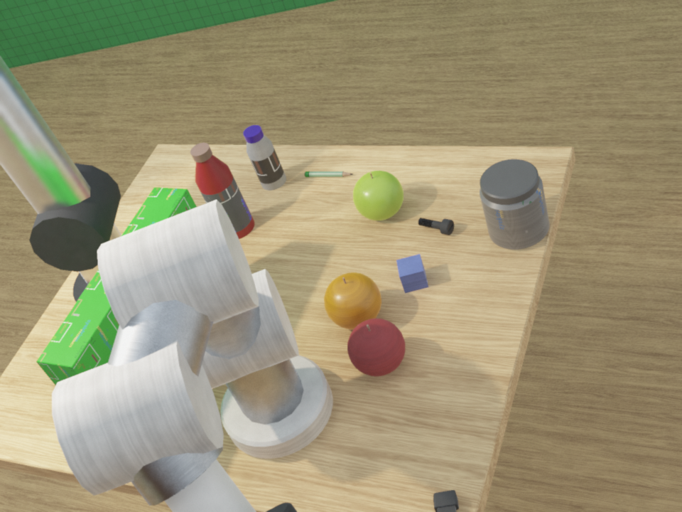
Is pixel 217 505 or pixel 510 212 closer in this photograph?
pixel 217 505

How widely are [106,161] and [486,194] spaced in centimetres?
235.9

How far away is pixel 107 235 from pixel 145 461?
58.5cm

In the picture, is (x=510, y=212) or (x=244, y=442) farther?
(x=510, y=212)

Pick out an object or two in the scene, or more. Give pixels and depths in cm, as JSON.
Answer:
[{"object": "cube", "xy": [412, 273], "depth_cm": 126.4}]

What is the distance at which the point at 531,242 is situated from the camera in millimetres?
1273

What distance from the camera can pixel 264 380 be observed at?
3.605ft

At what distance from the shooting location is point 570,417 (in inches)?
81.97

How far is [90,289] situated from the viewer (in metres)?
1.156

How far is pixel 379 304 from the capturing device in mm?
1243

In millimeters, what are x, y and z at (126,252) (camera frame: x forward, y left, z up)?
(846, 195, 4)

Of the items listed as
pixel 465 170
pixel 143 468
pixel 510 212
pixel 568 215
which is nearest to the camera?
pixel 143 468

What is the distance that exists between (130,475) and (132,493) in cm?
42.1

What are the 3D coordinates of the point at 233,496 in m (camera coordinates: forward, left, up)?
(0.840, 0.097, -0.217)

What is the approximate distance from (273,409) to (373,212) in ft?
1.207

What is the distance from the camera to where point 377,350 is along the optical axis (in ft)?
3.786

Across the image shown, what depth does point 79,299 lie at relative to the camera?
1.148m

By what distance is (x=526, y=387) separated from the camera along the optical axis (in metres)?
2.171
